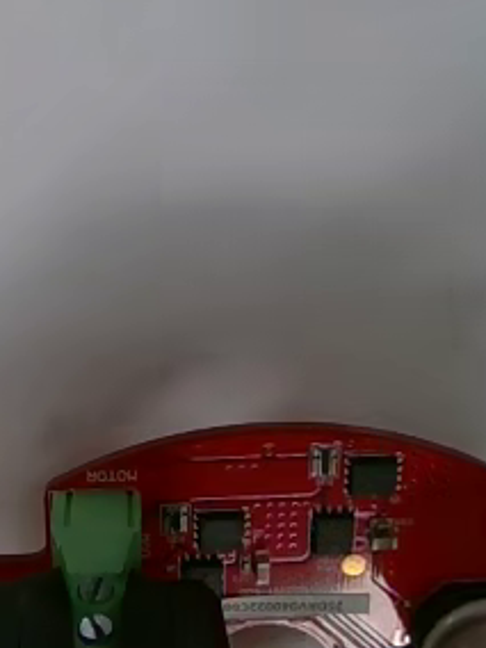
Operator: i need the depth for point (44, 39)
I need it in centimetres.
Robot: 10.4cm.
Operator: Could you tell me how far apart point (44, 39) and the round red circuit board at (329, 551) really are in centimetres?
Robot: 7.4cm.
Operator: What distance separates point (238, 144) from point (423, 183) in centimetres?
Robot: 2.6cm.
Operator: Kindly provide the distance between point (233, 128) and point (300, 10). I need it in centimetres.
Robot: 1.7cm.
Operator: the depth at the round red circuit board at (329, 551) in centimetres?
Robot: 12.3cm.
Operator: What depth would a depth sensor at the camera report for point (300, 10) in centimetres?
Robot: 10.9cm.
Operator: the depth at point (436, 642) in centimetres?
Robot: 12.7cm.
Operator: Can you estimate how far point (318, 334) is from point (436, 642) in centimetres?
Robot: 4.2cm.
